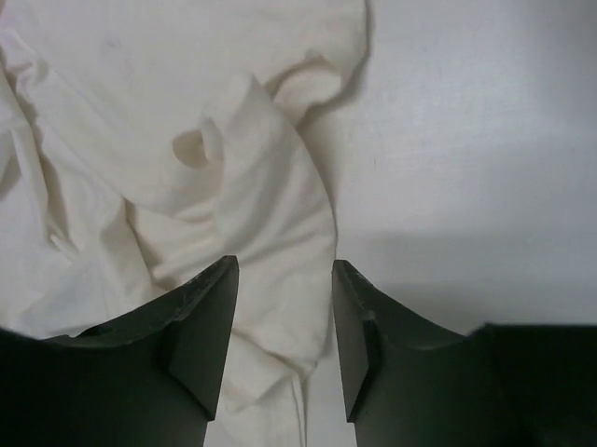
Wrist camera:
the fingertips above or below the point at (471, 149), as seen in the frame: Below
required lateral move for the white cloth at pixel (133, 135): Left
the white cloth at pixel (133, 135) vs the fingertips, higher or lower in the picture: Higher
